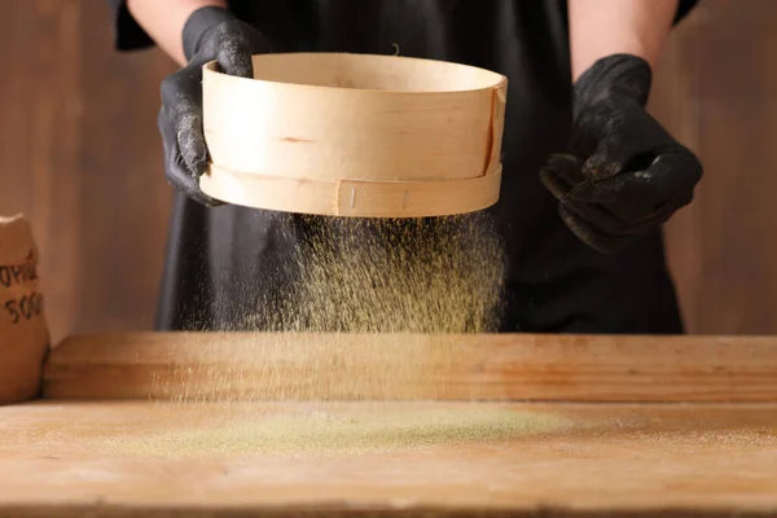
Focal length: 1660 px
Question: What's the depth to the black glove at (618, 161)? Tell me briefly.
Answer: From the viewpoint of this photo, the black glove at (618, 161) is 1.24 m away.

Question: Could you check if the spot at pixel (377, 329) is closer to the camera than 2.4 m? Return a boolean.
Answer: True

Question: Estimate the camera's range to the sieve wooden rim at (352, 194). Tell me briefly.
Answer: The sieve wooden rim at (352, 194) sits 1.11 m from the camera.

